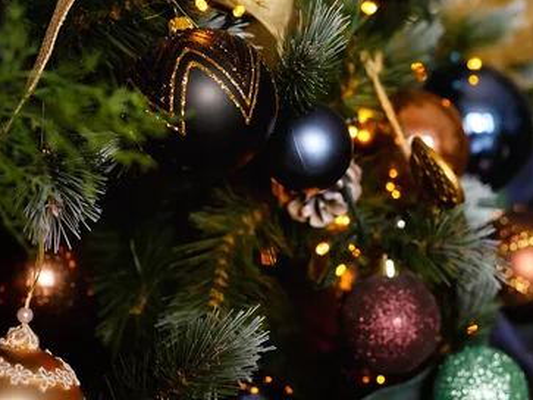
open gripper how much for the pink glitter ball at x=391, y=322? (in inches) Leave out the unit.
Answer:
2.2
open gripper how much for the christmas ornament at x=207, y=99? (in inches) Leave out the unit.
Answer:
3.1
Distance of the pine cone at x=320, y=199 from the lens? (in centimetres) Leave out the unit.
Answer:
79.2
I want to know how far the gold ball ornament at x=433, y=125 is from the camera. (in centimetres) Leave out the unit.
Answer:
84.0
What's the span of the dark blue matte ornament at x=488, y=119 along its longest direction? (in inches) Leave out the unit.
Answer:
3.3
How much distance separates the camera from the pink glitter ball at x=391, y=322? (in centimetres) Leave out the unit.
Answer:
77.2
